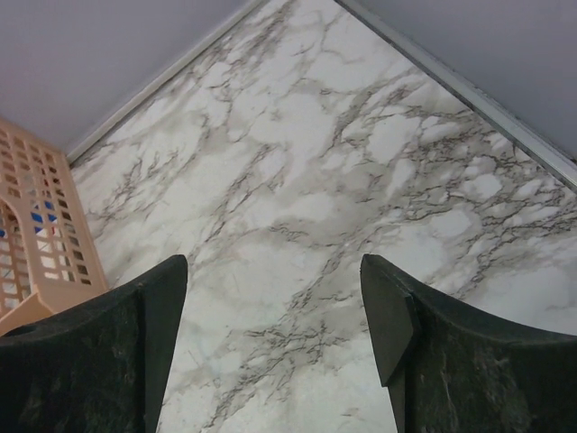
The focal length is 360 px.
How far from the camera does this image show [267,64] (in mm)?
434

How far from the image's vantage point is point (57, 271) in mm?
357

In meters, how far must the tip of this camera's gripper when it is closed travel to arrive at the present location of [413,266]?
0.193

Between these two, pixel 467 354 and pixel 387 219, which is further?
pixel 387 219

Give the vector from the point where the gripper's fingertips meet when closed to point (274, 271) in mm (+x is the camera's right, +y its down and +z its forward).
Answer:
(-8, 33, 196)

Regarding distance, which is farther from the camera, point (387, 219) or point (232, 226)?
point (232, 226)

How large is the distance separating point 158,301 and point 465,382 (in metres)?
0.089

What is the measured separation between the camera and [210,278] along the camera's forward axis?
36.6 cm

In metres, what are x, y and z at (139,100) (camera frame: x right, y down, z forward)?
(-0.211, -0.165, 0.494)

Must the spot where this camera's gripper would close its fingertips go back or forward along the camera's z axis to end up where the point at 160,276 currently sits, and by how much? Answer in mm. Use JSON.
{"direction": "back", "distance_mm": 32}

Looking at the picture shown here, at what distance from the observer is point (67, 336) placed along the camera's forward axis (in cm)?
6.9

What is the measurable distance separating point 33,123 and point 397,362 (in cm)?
54.8

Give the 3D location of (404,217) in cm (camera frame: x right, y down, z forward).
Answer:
(10.3, 0.0, 31.9)

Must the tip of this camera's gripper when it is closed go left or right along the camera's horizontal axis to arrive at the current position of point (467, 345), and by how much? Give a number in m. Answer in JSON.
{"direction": "right", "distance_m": 0.039}

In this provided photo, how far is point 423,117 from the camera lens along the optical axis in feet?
1.128

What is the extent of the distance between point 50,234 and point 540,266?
18.56 inches

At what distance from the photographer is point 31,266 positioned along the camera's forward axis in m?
0.334

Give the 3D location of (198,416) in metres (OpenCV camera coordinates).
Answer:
(-0.085, 0.183, 0.325)

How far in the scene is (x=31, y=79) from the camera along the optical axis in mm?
428

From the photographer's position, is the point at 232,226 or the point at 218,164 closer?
the point at 232,226

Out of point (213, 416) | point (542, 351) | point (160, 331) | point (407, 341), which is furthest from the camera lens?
point (213, 416)

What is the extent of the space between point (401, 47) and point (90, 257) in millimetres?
428

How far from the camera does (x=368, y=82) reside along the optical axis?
1.237ft

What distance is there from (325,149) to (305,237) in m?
0.096

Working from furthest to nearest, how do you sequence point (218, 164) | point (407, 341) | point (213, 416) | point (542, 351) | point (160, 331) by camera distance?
point (218, 164), point (213, 416), point (160, 331), point (407, 341), point (542, 351)

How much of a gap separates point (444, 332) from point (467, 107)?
0.320 meters

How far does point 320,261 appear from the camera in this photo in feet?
1.094
